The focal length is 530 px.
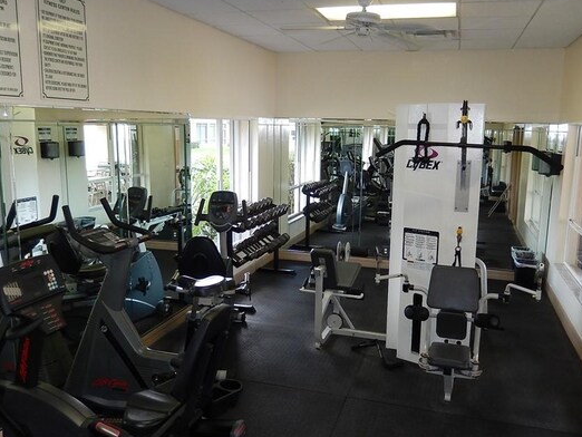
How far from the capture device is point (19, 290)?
8.52ft

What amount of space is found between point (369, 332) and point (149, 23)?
3.22m

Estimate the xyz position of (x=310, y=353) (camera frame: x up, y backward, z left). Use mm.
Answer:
(-1150, -4482, -166)

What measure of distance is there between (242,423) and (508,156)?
8.76 meters

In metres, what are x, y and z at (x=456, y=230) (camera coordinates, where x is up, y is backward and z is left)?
(-0.09, -3.97, -1.26)

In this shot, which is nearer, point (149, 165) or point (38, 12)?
point (38, 12)

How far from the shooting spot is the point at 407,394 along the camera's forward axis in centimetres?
384

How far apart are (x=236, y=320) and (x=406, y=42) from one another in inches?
121

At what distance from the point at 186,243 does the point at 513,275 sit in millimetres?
4215

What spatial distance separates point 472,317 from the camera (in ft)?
12.6

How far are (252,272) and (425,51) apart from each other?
3478 mm

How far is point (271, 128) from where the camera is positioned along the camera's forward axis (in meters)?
7.08

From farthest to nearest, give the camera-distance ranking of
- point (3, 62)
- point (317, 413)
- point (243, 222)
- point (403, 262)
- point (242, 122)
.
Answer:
point (242, 122)
point (243, 222)
point (403, 262)
point (317, 413)
point (3, 62)

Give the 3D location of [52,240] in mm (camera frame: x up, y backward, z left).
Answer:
(-163, -4003, 1790)

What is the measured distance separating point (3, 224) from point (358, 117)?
15.5 feet

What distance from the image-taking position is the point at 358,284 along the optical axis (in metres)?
6.41

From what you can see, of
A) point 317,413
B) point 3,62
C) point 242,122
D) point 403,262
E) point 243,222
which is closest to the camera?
point 3,62

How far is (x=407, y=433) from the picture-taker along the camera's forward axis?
334 centimetres

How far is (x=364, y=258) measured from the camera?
24.3 ft

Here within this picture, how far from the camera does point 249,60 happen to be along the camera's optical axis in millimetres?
6245

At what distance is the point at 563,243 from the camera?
226 inches

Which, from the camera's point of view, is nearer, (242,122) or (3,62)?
(3,62)

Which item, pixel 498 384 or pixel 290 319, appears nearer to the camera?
pixel 498 384
